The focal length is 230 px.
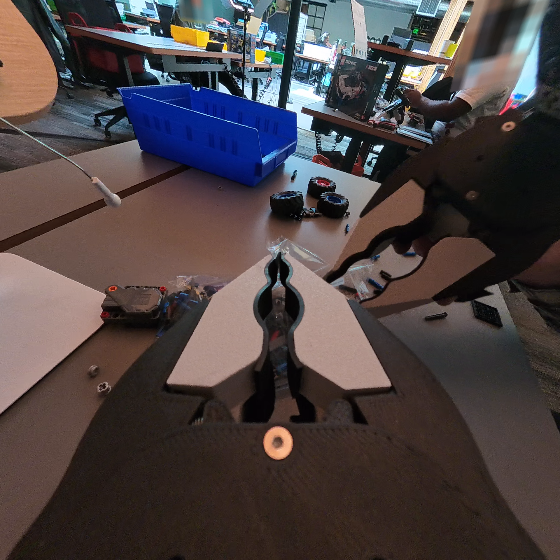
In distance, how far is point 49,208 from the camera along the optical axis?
0.319 m

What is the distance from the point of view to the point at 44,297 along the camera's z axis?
0.731 feet

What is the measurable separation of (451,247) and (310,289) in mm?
104

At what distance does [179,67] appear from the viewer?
6.066 feet

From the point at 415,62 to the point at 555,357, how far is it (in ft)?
7.964

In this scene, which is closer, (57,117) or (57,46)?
(57,117)

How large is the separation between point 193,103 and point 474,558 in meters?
0.768

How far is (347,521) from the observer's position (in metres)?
0.040

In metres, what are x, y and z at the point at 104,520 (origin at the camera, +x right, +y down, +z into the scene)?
(-0.030, 0.040, 0.040)

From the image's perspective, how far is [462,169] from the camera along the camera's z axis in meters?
0.142

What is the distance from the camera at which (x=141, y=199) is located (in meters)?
0.370

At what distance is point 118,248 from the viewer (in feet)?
0.943

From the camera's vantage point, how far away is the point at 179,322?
85 millimetres

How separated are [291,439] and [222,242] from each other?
30.3 centimetres

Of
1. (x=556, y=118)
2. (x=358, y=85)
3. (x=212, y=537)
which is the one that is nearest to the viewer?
(x=212, y=537)

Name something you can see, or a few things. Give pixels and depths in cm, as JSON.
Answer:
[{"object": "worktop", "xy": [187, 230], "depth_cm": 33.4}]

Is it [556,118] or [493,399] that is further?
[493,399]

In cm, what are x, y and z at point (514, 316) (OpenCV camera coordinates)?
(142.6, 22.1, 143.2)
